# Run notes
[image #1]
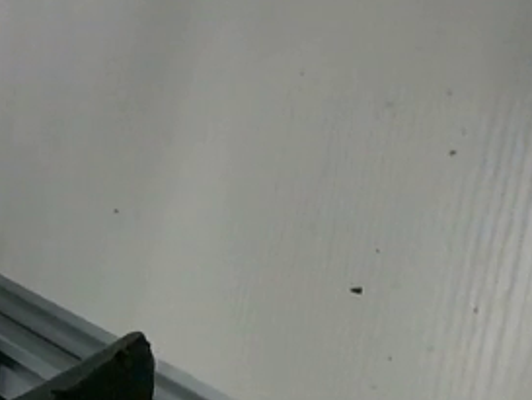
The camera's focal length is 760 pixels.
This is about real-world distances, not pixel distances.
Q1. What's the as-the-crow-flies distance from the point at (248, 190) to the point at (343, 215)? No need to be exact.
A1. approx. 6 centimetres

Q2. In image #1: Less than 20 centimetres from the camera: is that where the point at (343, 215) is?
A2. no

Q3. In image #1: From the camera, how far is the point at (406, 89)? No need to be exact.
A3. approx. 33 centimetres

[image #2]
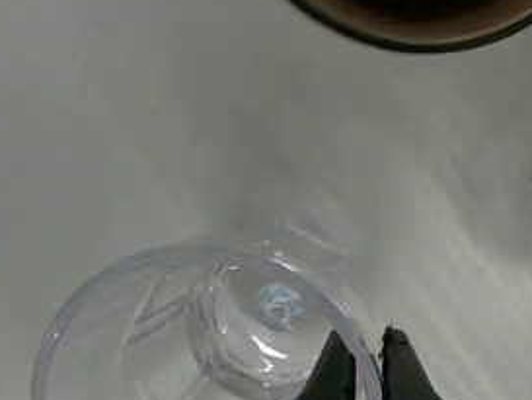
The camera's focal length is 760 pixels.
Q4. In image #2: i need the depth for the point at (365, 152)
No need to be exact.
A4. approx. 21 centimetres

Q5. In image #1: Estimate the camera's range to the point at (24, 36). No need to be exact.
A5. approx. 51 centimetres

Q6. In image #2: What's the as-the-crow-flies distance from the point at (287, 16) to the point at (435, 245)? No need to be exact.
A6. approx. 7 centimetres

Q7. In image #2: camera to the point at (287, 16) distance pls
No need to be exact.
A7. approx. 21 centimetres

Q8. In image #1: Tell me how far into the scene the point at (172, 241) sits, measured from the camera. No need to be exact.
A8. approx. 43 centimetres

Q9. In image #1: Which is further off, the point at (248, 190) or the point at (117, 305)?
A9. the point at (117, 305)

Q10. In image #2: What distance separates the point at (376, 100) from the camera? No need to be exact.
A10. approx. 21 centimetres

